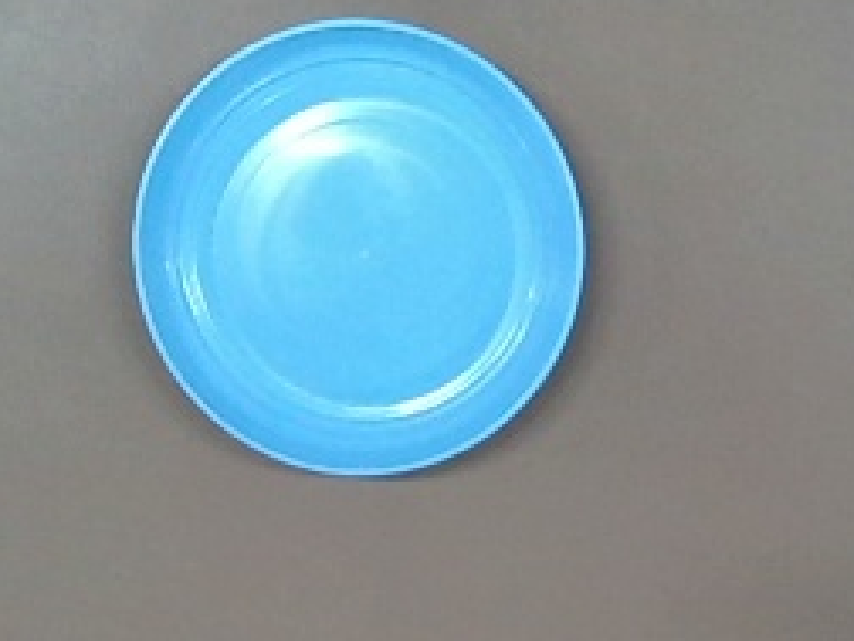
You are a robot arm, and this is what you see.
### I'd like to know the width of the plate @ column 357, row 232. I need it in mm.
200 millimeters

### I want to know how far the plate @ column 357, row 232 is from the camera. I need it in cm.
58.7 centimeters

